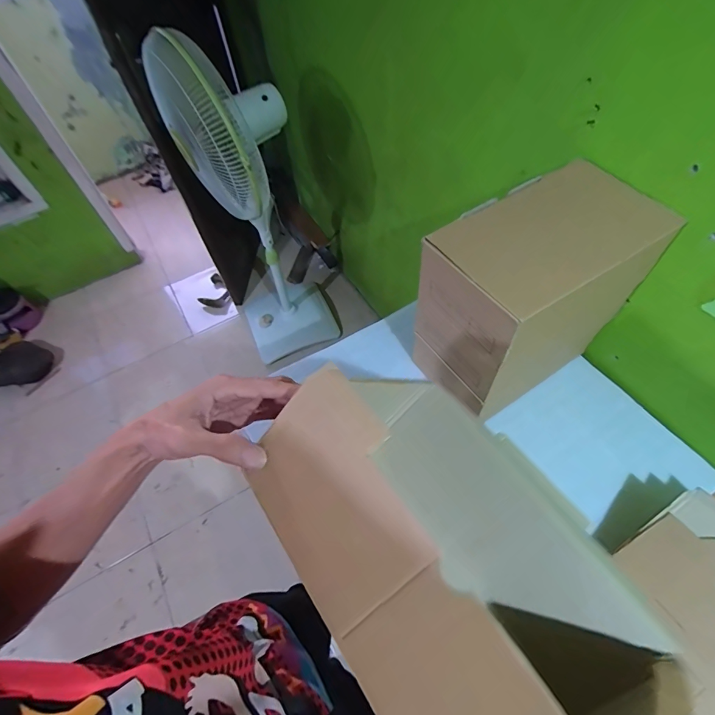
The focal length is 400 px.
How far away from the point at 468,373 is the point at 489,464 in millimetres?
171

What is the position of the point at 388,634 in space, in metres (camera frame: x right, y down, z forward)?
(0.019, 0.171, 0.244)

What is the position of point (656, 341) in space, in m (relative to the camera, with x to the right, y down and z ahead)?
(0.524, -0.028, 0.695)

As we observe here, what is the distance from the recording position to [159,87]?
905 millimetres

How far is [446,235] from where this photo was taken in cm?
58.1

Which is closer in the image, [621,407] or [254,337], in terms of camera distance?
[621,407]

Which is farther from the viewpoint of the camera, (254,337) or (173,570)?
(254,337)

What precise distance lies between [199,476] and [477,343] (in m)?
1.41

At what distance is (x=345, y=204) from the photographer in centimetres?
179.6

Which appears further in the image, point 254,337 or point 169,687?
point 254,337

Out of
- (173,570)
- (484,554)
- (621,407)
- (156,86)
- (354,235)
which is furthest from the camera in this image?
(354,235)

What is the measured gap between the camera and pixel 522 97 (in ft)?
2.94

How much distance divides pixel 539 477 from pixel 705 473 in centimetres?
43.1

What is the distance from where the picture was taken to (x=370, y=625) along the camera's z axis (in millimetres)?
252

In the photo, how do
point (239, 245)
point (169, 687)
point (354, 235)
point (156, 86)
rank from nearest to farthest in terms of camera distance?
point (169, 687) → point (156, 86) → point (239, 245) → point (354, 235)

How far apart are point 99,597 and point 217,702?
4.574ft

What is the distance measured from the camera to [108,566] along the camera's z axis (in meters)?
1.41

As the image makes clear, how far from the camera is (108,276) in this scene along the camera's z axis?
2.41m

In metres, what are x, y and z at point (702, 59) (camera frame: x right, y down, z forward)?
(0.423, -0.365, 0.485)

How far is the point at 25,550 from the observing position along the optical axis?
34.0 centimetres

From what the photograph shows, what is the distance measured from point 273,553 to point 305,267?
1480 mm

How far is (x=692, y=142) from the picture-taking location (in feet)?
1.72

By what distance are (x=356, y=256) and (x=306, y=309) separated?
37.2cm
